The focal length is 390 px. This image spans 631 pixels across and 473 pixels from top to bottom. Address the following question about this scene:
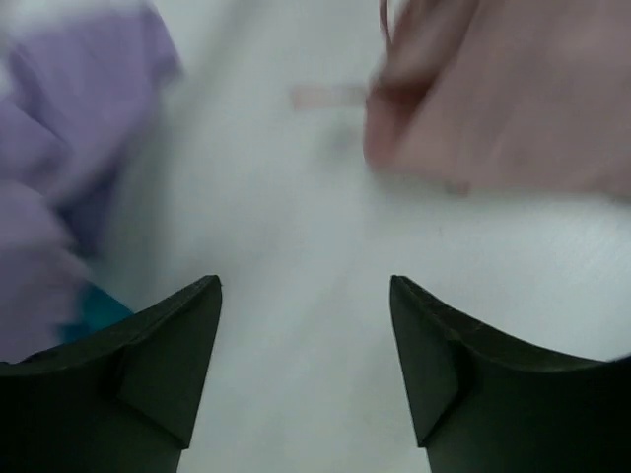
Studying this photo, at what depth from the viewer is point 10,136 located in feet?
1.101

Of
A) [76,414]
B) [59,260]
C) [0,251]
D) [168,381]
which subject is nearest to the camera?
[76,414]

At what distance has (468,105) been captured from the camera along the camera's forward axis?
21.4cm

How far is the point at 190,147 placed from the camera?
369 millimetres

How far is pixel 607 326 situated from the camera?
30.4cm

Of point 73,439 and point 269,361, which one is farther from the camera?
point 269,361

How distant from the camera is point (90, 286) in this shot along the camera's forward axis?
410 mm

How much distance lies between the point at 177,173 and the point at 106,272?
0.137 m

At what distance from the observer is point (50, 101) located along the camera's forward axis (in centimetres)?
34.2

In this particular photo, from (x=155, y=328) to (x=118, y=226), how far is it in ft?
1.146

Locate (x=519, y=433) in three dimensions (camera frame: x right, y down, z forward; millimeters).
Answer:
(32, 30, 60)

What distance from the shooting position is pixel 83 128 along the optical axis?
0.342m

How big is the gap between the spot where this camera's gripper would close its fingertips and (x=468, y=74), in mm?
148

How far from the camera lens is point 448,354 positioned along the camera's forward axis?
86 millimetres

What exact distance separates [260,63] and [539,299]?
312 mm

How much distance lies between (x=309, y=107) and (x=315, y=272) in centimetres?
14.7

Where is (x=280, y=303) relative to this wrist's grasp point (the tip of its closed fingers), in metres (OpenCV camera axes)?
(-0.030, 0.042, 0.218)

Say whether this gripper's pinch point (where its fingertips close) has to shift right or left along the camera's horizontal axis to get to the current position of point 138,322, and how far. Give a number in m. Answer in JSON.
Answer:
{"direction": "left", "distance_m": 0.040}

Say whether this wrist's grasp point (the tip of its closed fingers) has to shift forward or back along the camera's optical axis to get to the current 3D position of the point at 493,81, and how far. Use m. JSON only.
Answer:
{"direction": "forward", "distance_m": 0.057}

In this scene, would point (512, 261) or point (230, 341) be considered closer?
point (512, 261)

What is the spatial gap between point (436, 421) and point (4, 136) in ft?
1.364

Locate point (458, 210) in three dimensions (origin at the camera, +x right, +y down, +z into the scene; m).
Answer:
(0.117, -0.026, 0.320)

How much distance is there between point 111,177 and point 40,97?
0.290 ft

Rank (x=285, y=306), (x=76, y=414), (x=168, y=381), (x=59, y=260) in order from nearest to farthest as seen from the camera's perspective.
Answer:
(x=76, y=414) < (x=168, y=381) < (x=59, y=260) < (x=285, y=306)

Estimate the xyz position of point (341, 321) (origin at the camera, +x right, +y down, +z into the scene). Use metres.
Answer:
(0.022, 0.073, 0.356)

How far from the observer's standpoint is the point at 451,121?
0.723 feet

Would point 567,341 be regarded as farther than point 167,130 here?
No
